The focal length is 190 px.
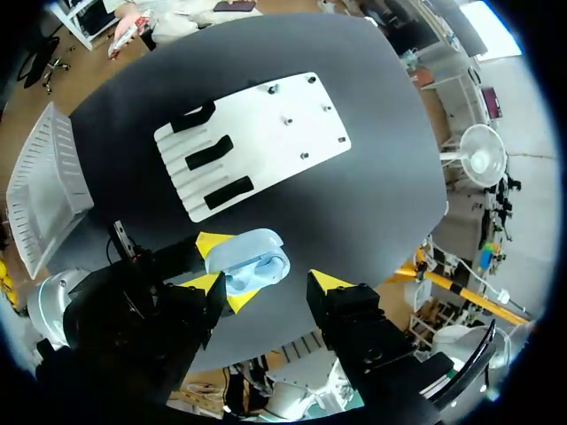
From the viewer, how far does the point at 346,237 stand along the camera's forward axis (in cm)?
33.3

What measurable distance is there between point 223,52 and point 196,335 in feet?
1.245

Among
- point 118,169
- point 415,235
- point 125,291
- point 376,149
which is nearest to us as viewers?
point 125,291

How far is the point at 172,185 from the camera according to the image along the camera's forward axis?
25.5 cm

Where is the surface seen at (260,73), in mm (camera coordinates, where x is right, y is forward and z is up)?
(-22, 261, 228)

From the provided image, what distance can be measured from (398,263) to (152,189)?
0.553 meters

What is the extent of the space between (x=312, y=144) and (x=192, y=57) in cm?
27.0

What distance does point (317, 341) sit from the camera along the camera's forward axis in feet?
1.600

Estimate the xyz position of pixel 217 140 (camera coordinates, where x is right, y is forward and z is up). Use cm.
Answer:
(-8.2, 25.6, 9.7)

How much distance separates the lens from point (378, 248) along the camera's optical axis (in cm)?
35.9

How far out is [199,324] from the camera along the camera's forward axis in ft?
0.232

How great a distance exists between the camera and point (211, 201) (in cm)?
24.1

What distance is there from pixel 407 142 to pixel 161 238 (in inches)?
21.90

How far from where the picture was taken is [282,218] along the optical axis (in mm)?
299

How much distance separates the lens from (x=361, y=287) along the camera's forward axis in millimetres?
86

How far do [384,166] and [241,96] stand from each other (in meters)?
0.305

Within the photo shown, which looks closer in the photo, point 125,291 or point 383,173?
point 125,291

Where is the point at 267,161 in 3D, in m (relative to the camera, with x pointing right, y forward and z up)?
(-0.008, 0.277, 0.068)

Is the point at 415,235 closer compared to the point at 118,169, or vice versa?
the point at 118,169

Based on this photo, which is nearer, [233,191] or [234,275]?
[234,275]

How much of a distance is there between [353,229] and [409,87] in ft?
1.501

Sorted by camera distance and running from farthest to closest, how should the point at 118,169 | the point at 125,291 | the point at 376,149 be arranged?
the point at 376,149
the point at 118,169
the point at 125,291

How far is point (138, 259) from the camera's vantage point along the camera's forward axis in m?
0.108
